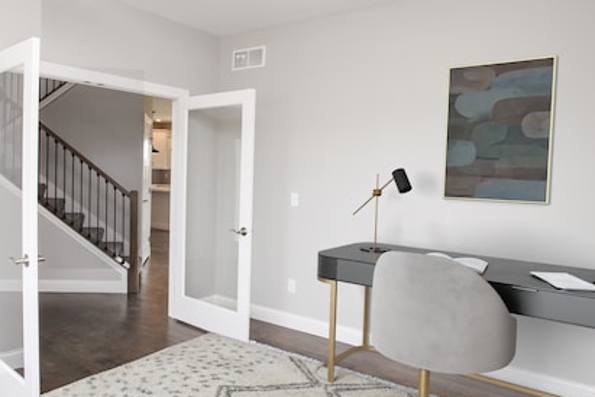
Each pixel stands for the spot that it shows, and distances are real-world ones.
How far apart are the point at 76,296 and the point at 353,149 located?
3336 mm

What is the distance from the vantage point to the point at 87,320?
4345 millimetres

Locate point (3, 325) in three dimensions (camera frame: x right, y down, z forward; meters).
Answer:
(-1.71, 0.74, 2.79)

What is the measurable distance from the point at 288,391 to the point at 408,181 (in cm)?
159

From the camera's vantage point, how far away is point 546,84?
329cm

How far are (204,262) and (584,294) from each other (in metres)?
2.84

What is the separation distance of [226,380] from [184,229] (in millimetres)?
1564

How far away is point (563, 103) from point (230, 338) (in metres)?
2.83

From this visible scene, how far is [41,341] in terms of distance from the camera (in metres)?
3.71

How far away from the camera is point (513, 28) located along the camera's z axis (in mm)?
3402

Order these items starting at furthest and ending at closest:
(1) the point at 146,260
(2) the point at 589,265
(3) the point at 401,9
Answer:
(1) the point at 146,260 → (3) the point at 401,9 → (2) the point at 589,265

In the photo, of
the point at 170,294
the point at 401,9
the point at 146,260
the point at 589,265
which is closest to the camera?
the point at 589,265

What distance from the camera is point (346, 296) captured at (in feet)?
13.6

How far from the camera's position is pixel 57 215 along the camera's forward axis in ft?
18.8

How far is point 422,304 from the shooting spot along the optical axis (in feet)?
7.98

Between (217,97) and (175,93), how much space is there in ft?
1.43

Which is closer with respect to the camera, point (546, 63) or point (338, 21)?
point (546, 63)

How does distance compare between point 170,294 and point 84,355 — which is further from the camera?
point 170,294

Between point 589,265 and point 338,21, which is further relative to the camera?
point 338,21

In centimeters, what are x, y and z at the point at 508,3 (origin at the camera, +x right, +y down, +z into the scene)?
(135, -126, 342)

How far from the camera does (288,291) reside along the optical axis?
14.6 ft

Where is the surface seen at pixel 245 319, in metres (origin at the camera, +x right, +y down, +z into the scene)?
(-0.42, 0.95, 3.97)

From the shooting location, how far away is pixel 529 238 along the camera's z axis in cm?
340
